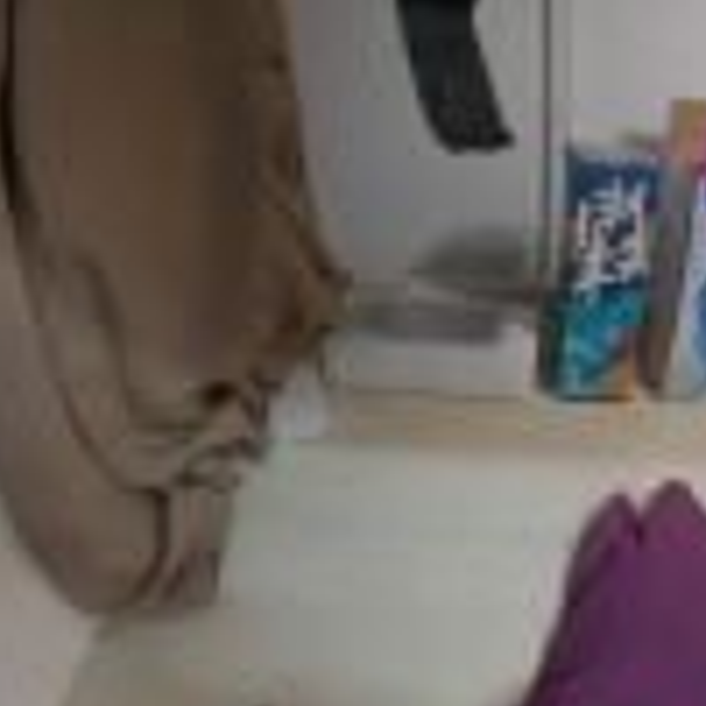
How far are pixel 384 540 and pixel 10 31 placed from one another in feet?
1.362

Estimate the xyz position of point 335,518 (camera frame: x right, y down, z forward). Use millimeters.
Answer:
(-15, 128, 469)

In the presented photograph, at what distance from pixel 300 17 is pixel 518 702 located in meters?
0.664

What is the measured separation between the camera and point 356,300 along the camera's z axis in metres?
0.645

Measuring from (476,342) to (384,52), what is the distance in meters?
0.329

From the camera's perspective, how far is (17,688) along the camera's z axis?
0.301m

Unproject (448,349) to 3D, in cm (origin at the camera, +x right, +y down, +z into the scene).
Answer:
(8.6, -0.4, 55.9)

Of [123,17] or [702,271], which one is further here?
[702,271]

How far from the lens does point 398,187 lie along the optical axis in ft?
2.258

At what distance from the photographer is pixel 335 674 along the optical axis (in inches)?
13.79

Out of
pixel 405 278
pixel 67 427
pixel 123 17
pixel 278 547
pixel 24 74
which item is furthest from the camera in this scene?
pixel 405 278

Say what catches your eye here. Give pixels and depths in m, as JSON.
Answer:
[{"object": "blue packet", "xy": [610, 278], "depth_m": 0.485}, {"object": "brown garment", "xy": [95, 180], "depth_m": 0.300}, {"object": "white wall", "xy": [342, 38], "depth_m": 0.607}, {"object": "pale wooden counter", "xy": [377, 582], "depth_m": 0.410}]

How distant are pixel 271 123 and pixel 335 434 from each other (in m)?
0.277

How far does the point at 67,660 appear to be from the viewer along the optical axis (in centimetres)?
35.5

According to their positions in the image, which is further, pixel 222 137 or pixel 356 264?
pixel 356 264

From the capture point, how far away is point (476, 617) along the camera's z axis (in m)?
0.373

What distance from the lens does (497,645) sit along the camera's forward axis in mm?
353

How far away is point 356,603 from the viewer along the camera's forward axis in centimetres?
39.6
